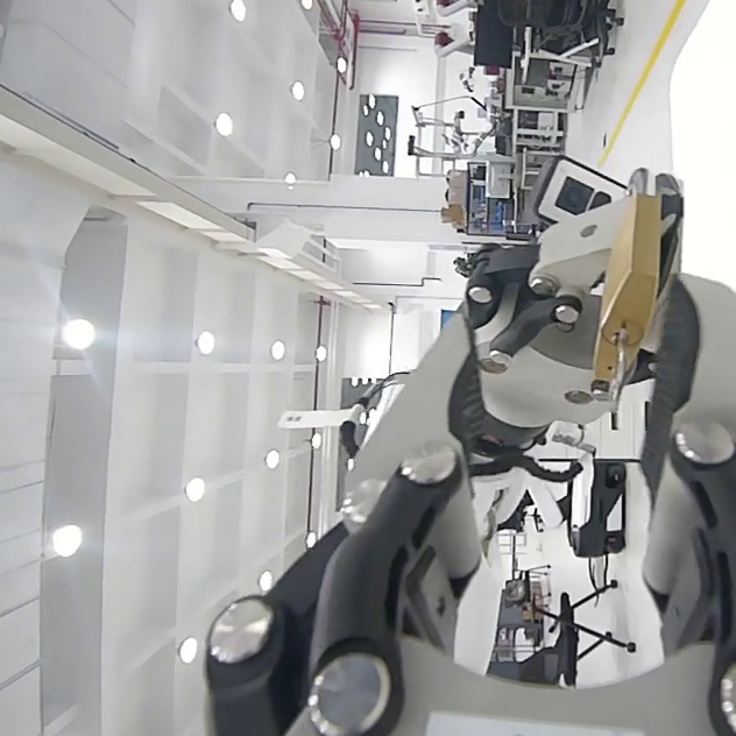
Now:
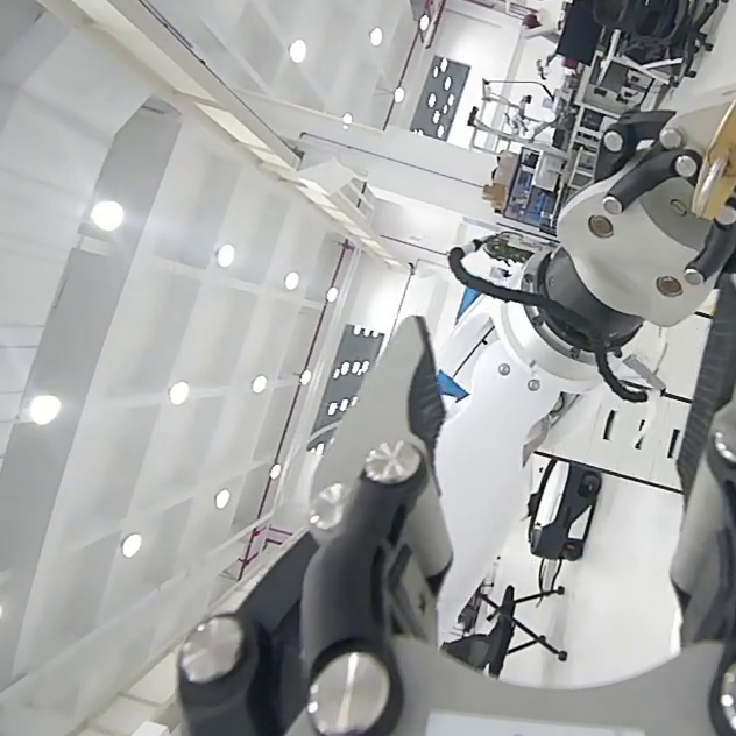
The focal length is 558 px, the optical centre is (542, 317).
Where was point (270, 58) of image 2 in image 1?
[199, 139]
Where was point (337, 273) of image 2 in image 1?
[320, 331]
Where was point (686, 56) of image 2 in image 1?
[601, 35]
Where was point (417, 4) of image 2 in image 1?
[330, 48]
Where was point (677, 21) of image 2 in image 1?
[583, 4]
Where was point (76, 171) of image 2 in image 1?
[35, 299]
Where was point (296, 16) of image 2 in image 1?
[213, 91]
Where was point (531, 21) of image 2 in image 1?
[443, 38]
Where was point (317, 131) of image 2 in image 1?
[263, 198]
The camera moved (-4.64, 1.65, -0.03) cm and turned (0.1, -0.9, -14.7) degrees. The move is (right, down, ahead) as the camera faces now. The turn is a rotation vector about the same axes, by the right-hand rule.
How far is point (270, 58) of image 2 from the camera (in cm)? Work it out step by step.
Same point in image 1: (199, 139)
Lens distortion: too large to triangulate
Estimated depth ≈ 462.8 cm
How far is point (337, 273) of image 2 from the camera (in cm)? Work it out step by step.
Same point in image 1: (320, 331)
Lens distortion: small
Without the rotation = (320, 331) rotated by (-0.1, 0.9, 14.7) degrees = (334, 277)
Parallax in y = 277 − 273 = 4 px, too small to triangulate
Estimated depth ≈ 647.0 cm
